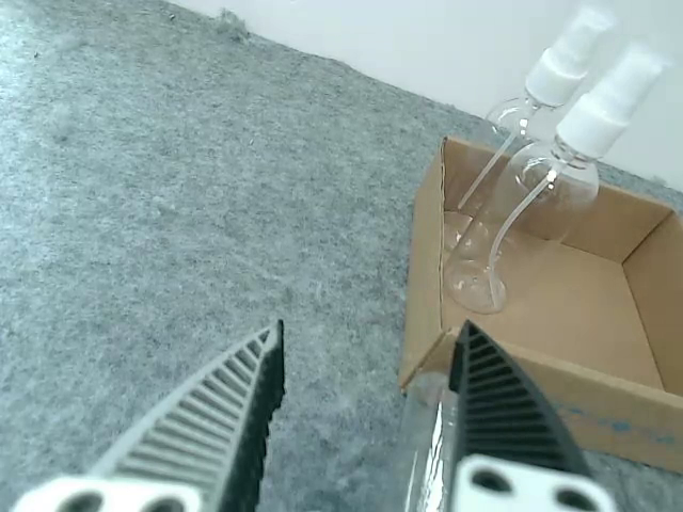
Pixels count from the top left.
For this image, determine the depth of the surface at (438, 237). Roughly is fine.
10 inches

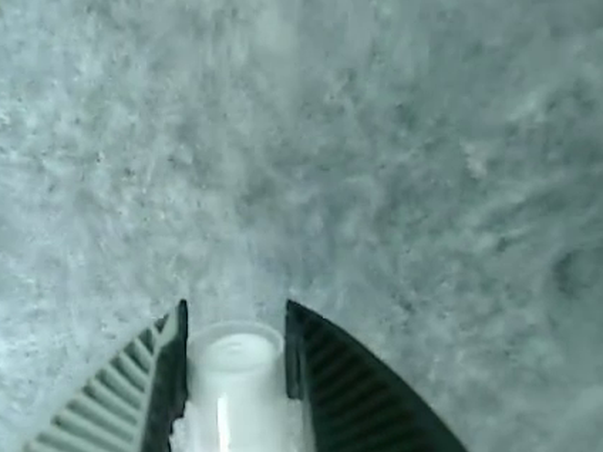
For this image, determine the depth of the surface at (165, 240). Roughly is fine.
7 inches

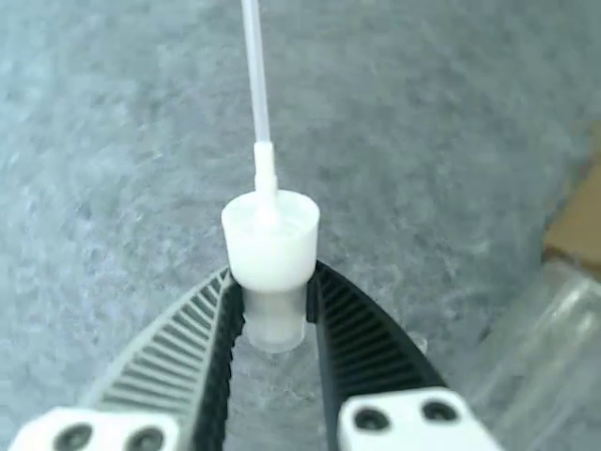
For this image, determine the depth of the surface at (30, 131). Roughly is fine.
7 inches

